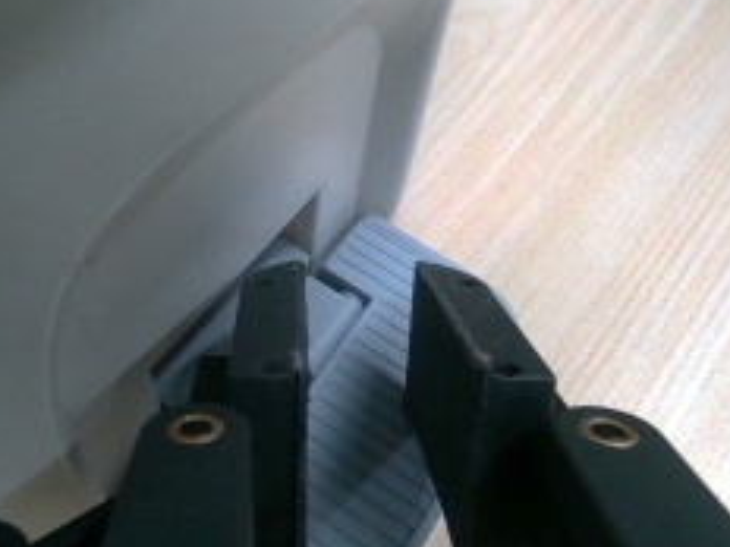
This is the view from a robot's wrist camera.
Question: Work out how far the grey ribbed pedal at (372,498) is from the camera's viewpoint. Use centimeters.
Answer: The grey ribbed pedal at (372,498) sits about 9.1 cm away.

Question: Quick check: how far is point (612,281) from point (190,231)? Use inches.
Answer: 4.1 in or so.

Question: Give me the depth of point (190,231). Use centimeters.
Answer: Depth: 7.3 cm.

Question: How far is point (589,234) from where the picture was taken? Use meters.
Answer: Close to 0.156 m.

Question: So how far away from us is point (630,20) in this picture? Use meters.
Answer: Somewhere near 0.210 m.

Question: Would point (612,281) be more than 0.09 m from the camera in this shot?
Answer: Yes.

